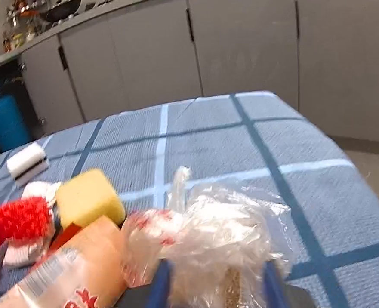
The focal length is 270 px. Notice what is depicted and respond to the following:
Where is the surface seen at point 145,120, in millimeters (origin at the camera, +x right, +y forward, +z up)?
(-63, 380, 50)

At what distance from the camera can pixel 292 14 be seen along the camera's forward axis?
0.848m

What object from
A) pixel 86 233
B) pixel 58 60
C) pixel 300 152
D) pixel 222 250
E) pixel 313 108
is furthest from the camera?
pixel 58 60

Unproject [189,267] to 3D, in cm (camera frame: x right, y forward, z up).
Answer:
(-0.1, 11.5, -5.2)

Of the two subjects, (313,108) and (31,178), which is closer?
(31,178)

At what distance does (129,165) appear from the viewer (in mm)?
284

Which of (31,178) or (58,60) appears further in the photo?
(58,60)

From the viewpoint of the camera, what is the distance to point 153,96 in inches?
51.38

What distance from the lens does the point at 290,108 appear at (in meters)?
0.349

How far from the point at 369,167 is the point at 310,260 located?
1.036 m

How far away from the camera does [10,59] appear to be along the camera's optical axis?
1.445m

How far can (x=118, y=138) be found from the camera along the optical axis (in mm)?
346

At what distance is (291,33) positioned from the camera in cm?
89.3

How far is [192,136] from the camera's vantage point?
0.312 metres

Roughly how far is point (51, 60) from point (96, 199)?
1.574 m

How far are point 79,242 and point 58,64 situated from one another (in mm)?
1576

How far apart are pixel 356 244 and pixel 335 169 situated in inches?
3.47
